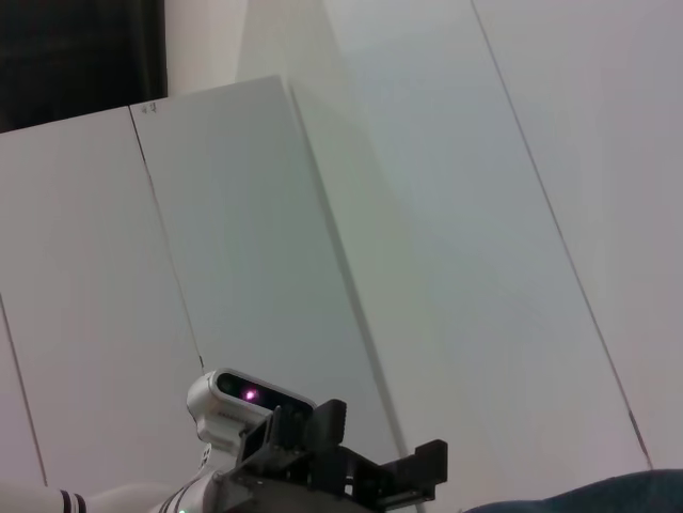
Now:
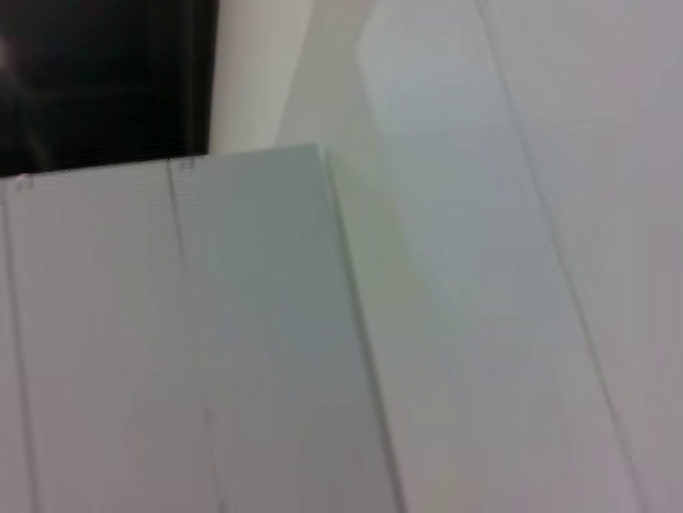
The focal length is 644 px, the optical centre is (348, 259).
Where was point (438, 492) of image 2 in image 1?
[427, 400]
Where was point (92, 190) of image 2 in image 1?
[54, 141]
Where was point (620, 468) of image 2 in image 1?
[594, 351]
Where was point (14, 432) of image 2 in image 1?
[9, 387]
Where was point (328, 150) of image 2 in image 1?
[290, 79]
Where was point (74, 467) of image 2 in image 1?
[73, 415]
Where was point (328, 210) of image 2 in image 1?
[296, 141]
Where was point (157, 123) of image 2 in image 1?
[111, 71]
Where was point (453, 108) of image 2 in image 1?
[412, 20]
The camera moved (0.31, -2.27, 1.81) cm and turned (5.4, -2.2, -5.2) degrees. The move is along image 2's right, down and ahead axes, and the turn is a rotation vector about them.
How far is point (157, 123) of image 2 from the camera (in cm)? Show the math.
Same point in image 1: (111, 71)
Lens distortion: small
Without the rotation = (111, 71) rotated by (-5.4, 2.2, 5.2) degrees = (158, 118)
Disparity in y = 118 − 123 = -5 px, too small to triangulate
Estimated depth ≈ 401.9 cm
